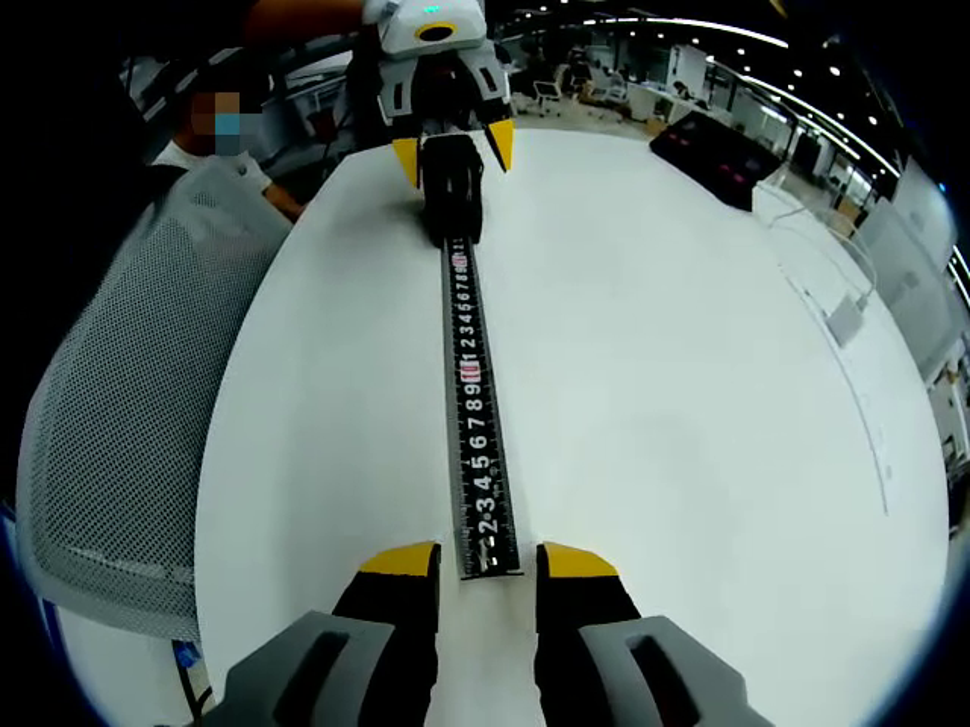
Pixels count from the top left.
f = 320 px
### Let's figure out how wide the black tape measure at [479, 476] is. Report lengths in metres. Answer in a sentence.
That'd be about 0.024 metres.

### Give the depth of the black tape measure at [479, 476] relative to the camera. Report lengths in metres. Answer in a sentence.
I'd estimate 0.143 metres.

